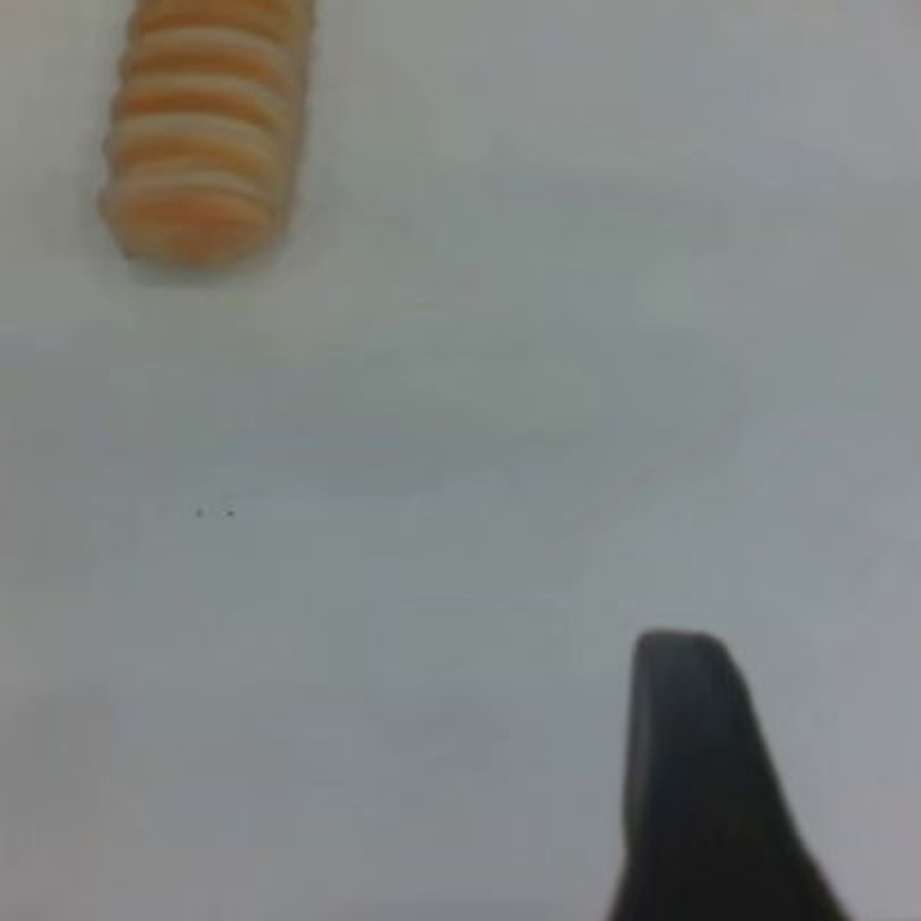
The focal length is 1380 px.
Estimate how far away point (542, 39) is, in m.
0.526
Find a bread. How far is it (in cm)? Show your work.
Position in the image: (214, 62)
Endpoints: (122, 68), (304, 97)
Size in the image = √((304 - 122)² + (97 - 68)²) = 184 px
Actual size ≈ 6.2 cm
Depth = focal length × actual size / size in the image = 1380 × 6.2 / 184 = 46.5 cm
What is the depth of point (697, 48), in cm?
52.5
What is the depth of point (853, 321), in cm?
47.6
